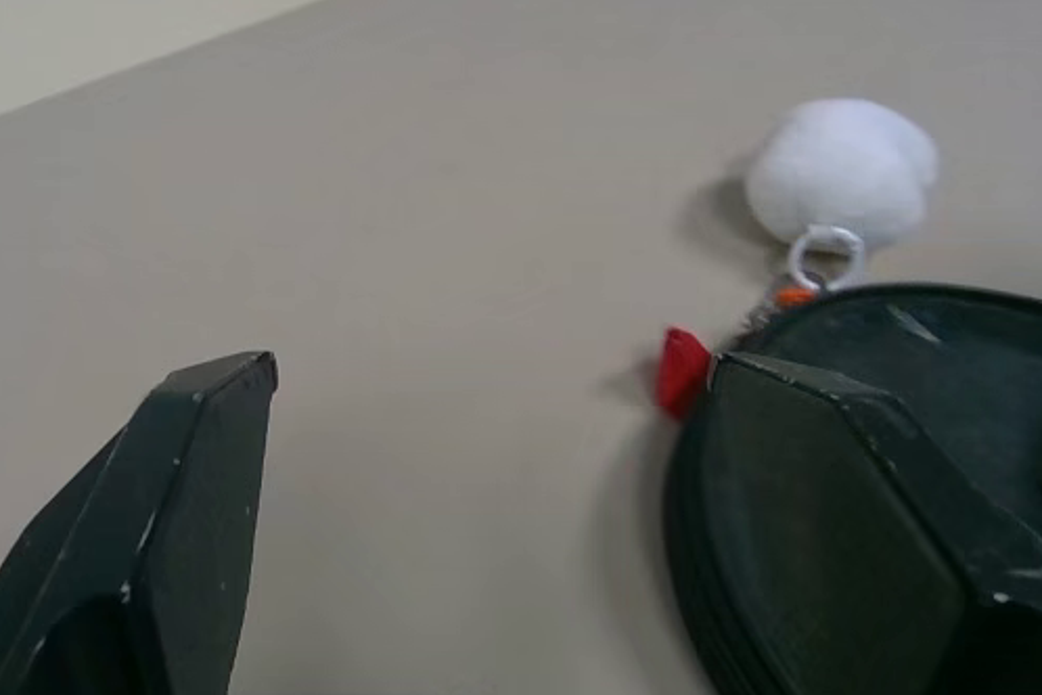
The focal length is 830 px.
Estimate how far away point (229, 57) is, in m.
0.431
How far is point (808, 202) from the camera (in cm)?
27.0
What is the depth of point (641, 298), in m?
0.264
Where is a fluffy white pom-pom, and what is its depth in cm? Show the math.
Position in the image: (844, 164)
Edges: (753, 165), (934, 179)
Size in the image = sqrt((934 - 753)^2 + (179 - 165)^2) = 182 px
Real size: about 5.8 cm
Distance from the camera = focal length * real size / size in the image = 830 * 5.8 / 182 = 26.5 cm
